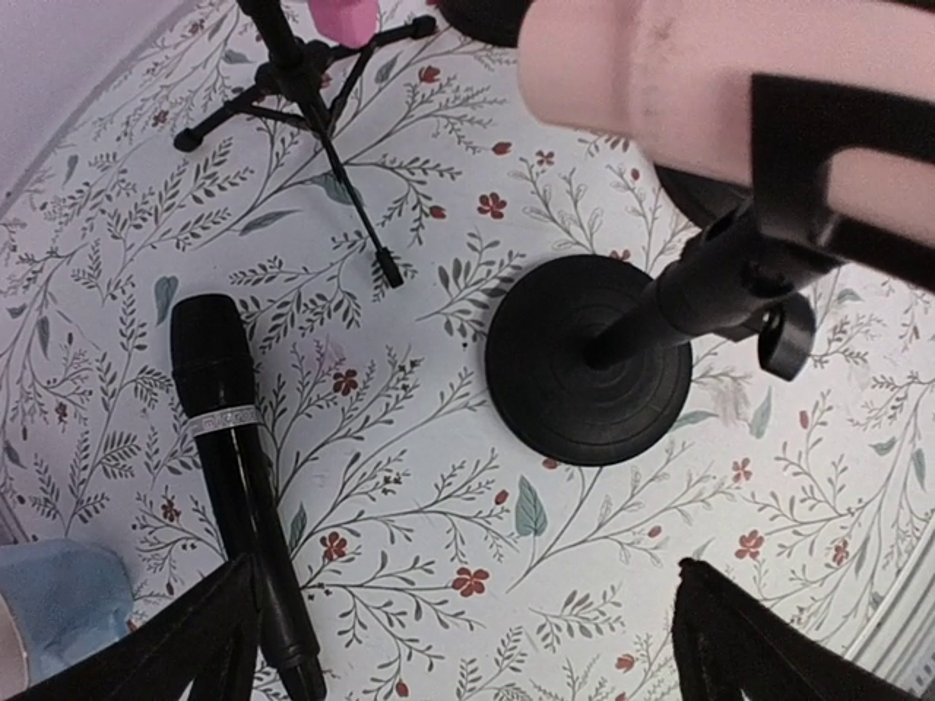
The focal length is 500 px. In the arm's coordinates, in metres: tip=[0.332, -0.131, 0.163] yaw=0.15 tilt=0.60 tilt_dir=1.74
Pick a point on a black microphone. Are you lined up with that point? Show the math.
Black microphone: pixel (212, 364)
Where the gripper would land if lowered vertically: (470, 491)
Offset right in the image ≈ -0.128 m
Offset up in the image ≈ 0.064 m
Image right, in the arm's axes = (cos(yaw), sin(yaw)) = (cos(0.15), sin(0.15)) = (0.989, 0.149)
Image up, in the arm's axes = (-sin(yaw), cos(yaw)) = (-0.149, 0.989)
Move = offset right × image right + offset up × image up = -0.128 × (0.989, 0.149) + 0.064 × (-0.149, 0.989) = (-0.136, 0.044) m
Goal = tip + move = (0.332, -0.131) + (-0.136, 0.044) = (0.196, -0.087) m
Distance to move = √((-0.136)² + 0.044²) = 0.143 m
Lined up (within 0.02 m)? 0.143 ≥ 0.02, so no
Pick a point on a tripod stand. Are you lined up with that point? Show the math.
Tripod stand: pixel (294, 72)
Where the gripper would land if lowered vertically: (470, 491)
Offset right in the image ≈ -0.083 m
Offset up in the image ≈ 0.202 m
Image right, in the arm's axes = (cos(yaw), sin(yaw)) = (cos(0.15), sin(0.15)) = (0.989, 0.149)
Image up, in the arm's axes = (-sin(yaw), cos(yaw)) = (-0.149, 0.989)
Move = offset right × image right + offset up × image up = -0.083 × (0.989, 0.149) + 0.202 × (-0.149, 0.989) = (-0.112, 0.187) m
Goal = tip + move = (0.332, -0.131) + (-0.112, 0.187) = (0.220, 0.056) m
Distance to move = √((-0.112)² + 0.187²) = 0.218 m
Lined up (within 0.02 m)? 0.218 ≥ 0.02, so no
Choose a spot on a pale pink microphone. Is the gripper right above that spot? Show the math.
Pale pink microphone: pixel (348, 22)
Where the gripper would land if lowered vertically: (470, 491)
Offset right in the image ≈ -0.039 m
Offset up in the image ≈ 0.167 m
Image right, in the arm's axes = (cos(yaw), sin(yaw)) = (cos(0.15), sin(0.15)) = (0.989, 0.149)
Image up, in the arm's axes = (-sin(yaw), cos(yaw)) = (-0.149, 0.989)
Move = offset right × image right + offset up × image up = -0.039 × (0.989, 0.149) + 0.167 × (-0.149, 0.989) = (-0.063, 0.159) m
Goal = tip + move = (0.332, -0.131) + (-0.063, 0.159) = (0.269, 0.028) m
Distance to move = √((-0.063)² + 0.159²) = 0.171 m
Lined up (within 0.02 m)? 0.171 ≥ 0.02, so no
